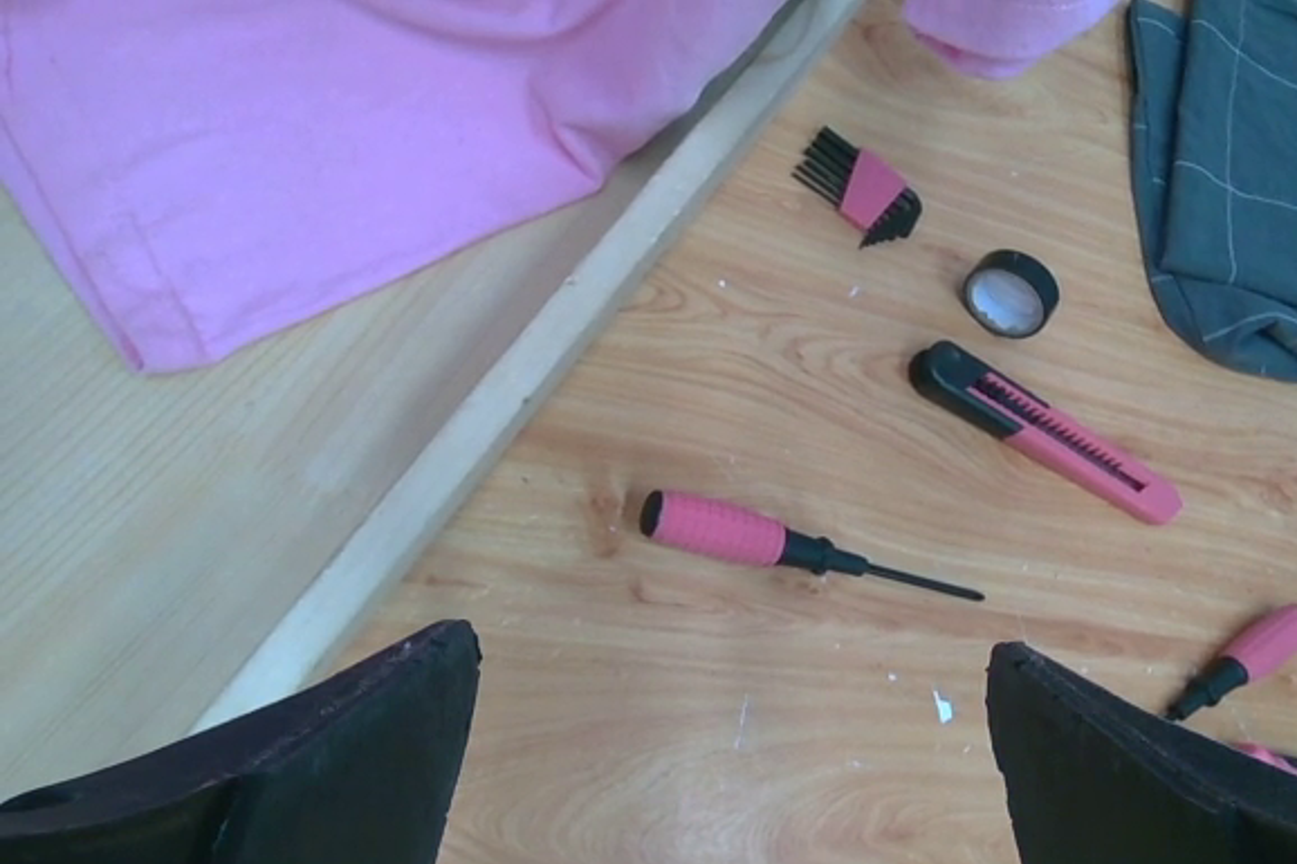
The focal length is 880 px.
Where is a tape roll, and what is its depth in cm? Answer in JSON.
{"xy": [1010, 288], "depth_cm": 40.0}
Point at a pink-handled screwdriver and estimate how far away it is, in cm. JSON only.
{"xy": [710, 528], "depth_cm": 33.5}
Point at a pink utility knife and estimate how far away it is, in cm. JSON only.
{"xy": [954, 378], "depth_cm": 39.2}
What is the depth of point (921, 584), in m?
0.39
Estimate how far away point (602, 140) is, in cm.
33.7
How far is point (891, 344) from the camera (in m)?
0.40
